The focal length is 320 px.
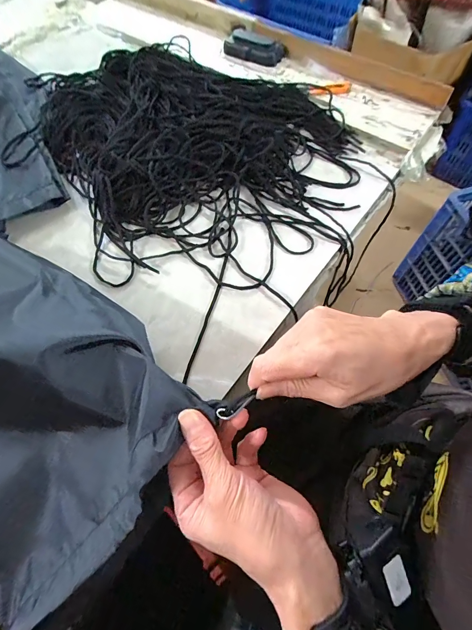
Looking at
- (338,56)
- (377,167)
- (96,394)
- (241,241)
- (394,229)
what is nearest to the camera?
(96,394)

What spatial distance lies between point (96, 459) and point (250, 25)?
725 mm

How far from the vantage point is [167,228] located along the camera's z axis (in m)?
0.44

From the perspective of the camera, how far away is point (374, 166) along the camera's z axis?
47.8cm

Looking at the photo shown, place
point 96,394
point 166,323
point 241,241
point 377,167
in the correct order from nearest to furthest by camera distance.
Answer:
point 96,394
point 166,323
point 241,241
point 377,167

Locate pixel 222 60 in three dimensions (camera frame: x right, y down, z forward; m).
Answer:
(-0.024, -0.456, 0.581)

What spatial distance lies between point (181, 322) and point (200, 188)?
20.8 cm

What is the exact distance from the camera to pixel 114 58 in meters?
0.55

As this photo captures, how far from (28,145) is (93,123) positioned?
102 mm

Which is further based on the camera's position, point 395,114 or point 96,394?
point 395,114

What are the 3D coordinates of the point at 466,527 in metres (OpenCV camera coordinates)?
(0.139, 0.128, 0.195)

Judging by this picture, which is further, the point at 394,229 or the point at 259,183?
the point at 394,229

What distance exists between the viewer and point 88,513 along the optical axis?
0.838 feet

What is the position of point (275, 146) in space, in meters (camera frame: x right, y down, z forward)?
(0.058, -0.248, 0.476)

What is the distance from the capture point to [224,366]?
355 mm

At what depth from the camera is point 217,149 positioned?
455mm

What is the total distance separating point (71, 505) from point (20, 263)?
0.24 metres

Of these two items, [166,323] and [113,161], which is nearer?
[166,323]

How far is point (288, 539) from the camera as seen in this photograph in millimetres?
197

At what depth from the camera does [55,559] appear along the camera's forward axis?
0.25 m

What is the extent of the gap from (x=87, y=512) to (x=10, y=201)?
0.40 meters

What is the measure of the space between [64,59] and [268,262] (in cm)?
61.6

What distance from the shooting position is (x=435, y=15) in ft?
3.38
